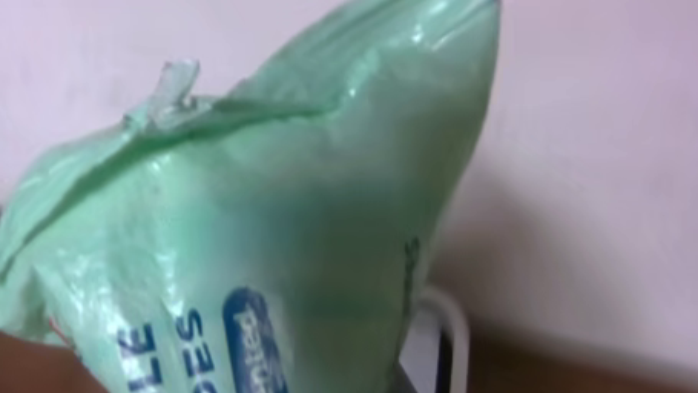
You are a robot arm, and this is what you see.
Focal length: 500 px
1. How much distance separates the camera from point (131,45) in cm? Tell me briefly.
Estimated at 29.4 cm.
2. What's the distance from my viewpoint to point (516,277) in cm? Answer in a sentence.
I'd say 32.7 cm.
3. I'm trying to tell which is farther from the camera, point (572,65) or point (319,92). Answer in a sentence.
Point (572,65) is the more distant one.
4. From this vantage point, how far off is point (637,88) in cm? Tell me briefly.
Approximately 24.8 cm.
